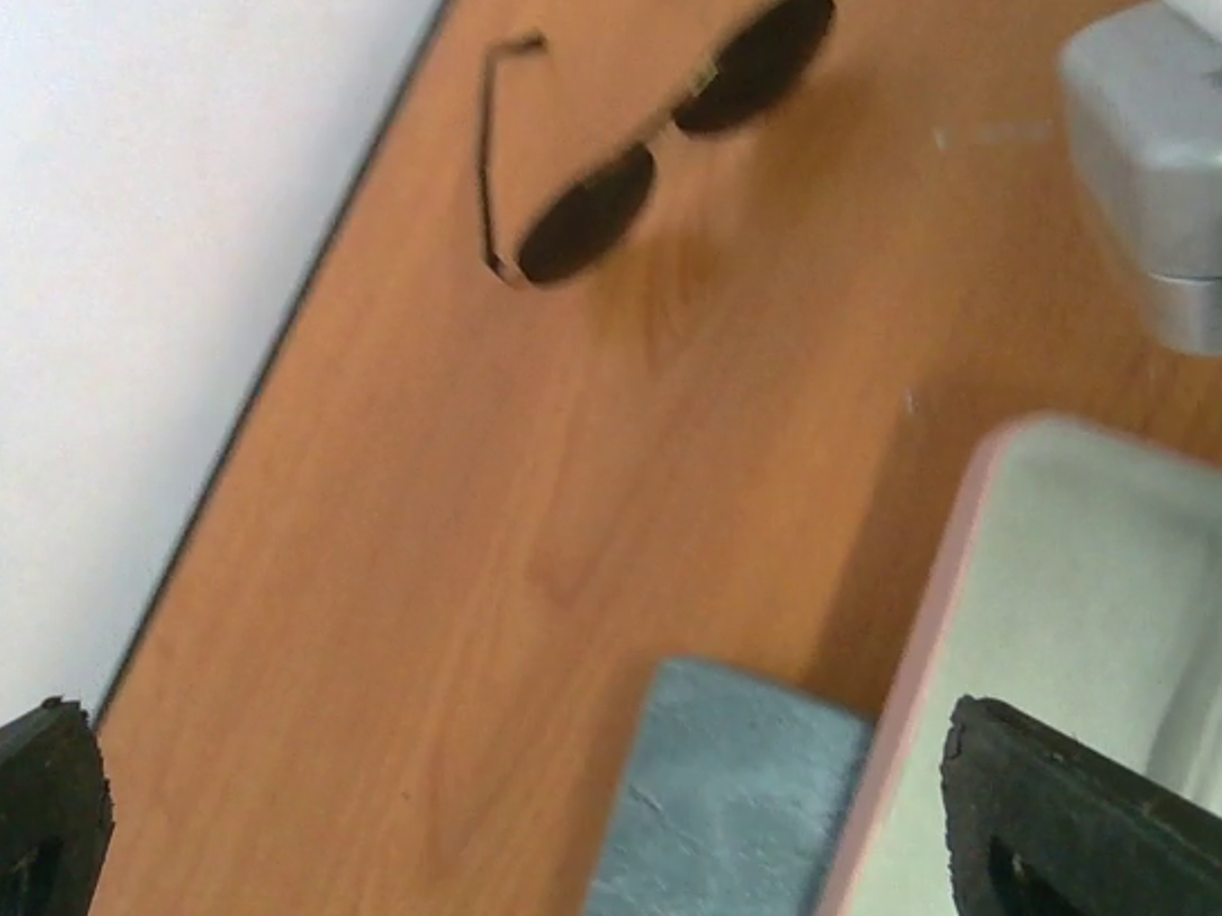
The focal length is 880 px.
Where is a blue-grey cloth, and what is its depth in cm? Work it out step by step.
Pixel: (746, 768)
Endpoints: (615, 809), (825, 872)
Size in the image = sqrt((825 - 615)**2 + (872 - 809)**2) = 219 px
Actual size ~ 5.7 cm
Distance = focal length * actual size / size in the image = 880 * 5.7 / 219 = 22.9 cm
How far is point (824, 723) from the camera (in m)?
0.225
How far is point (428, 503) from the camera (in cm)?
36.3
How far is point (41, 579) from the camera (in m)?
0.430
